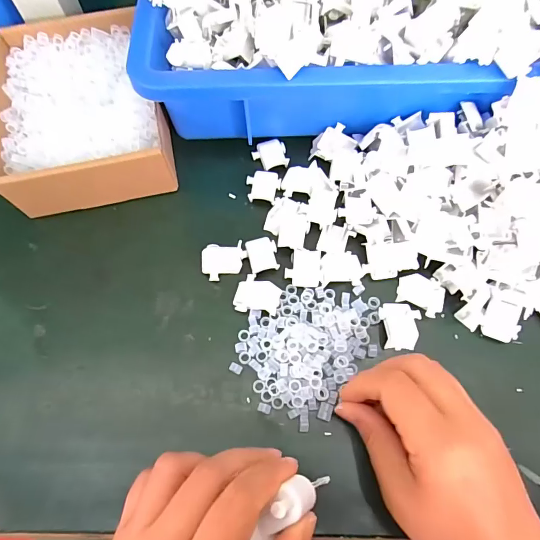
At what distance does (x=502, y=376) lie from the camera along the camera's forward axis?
0.282m

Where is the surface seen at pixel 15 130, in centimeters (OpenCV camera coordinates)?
(-21.2, -11.6, 32.9)

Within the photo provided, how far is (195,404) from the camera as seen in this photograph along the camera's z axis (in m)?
0.277

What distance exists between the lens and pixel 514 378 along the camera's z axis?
0.280 meters

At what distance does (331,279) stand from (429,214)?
0.287 ft

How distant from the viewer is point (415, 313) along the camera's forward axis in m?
0.292

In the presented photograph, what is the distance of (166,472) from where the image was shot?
20.2cm

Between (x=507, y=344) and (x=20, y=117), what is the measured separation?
0.428 meters

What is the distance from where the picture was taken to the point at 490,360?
0.286 m

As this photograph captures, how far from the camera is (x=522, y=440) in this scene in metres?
0.265

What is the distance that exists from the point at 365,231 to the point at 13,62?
339mm

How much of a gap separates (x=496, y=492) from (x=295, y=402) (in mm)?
120

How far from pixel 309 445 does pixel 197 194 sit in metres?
0.220

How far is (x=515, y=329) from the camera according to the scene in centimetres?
28.4

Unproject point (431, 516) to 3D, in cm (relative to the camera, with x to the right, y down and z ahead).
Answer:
(8.5, 12.9, 20.8)

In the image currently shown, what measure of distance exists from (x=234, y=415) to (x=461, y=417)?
14.3cm

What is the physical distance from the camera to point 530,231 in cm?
27.9

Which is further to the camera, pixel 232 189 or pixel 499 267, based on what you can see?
pixel 232 189

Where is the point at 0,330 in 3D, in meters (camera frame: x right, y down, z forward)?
(-0.202, 0.045, 0.298)

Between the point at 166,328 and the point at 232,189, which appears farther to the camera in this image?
the point at 232,189

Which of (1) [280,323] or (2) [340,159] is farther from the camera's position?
(2) [340,159]
